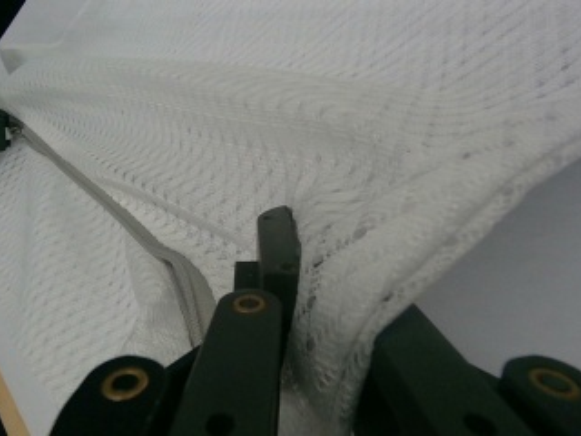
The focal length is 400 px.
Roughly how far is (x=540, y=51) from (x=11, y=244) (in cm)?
26.7

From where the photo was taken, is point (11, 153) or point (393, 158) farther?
point (11, 153)

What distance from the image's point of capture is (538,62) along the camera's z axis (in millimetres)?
110

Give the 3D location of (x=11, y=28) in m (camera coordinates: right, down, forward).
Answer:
(-0.280, -0.191, 0.373)

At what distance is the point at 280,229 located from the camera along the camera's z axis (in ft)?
0.321

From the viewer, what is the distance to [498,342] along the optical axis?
11.2 cm

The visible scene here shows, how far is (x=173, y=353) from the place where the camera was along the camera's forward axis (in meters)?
0.132

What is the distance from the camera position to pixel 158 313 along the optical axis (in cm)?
14.5

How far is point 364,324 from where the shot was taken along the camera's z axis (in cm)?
7.1

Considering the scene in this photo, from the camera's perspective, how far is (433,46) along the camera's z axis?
0.143 meters

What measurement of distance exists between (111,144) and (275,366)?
0.603 ft

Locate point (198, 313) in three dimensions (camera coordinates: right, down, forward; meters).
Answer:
(-0.030, 0.031, 0.128)

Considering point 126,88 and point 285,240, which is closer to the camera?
point 285,240

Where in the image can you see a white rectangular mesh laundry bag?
(311, 118)

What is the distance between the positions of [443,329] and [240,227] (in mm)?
72

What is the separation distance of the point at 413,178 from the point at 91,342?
0.146 m

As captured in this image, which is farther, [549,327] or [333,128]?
[333,128]

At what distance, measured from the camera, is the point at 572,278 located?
111 mm
